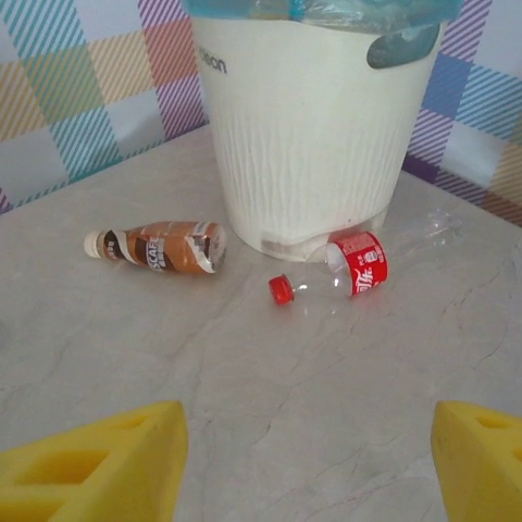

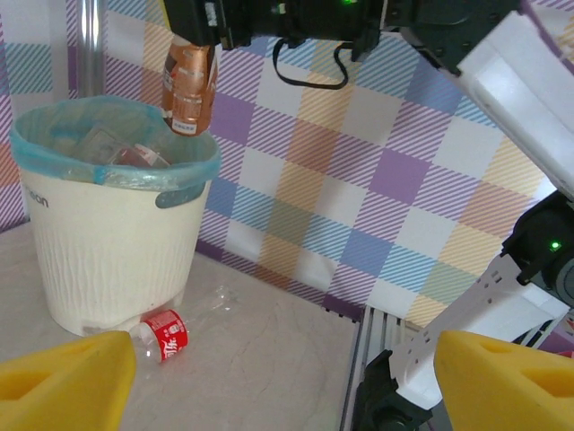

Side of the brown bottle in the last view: left.
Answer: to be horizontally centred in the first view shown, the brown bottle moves right.
